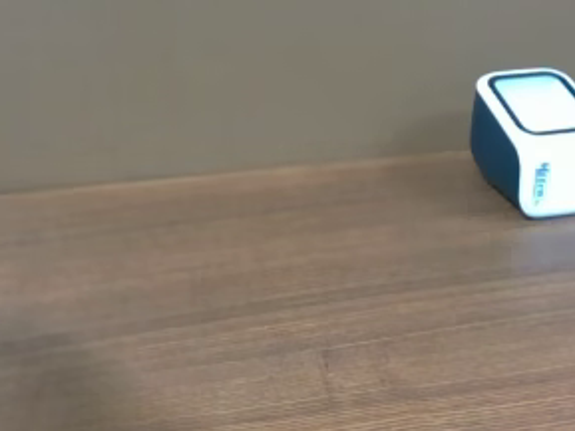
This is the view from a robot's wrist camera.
Estimate the distance that separates the spot at pixel (215,116) and the spot at pixel (406,155). Report lengths in cm. Tell me briefly. Around 19 cm, point to point.
how far between the spot at pixel (178,358) and the spot at pixel (468,402)
Report lengths in cm. Tell me briefly. ~17 cm
Is the spot at pixel (195,364) in front of the spot at pixel (406,155), as seen from the camera? yes
Camera distance of the spot at pixel (229,364)? Report lengths in cm. Tell me briefly. The depth is 38 cm.
What's the camera's distance to the spot at pixel (178,358)? Report lengths in cm. Tell me briefly. About 38 cm from the camera.
what depth is the spot at pixel (468,402) at
Report lengths in cm. Tell me briefly. Looks like 35 cm.
Does the spot at pixel (548,263) appear closer to the camera than the spot at pixel (215,116) in this picture? yes
Distance of the spot at pixel (229,364) relative to the spot at pixel (195,364)? Report lengths in cm. Tell me briefly. The distance is about 2 cm.
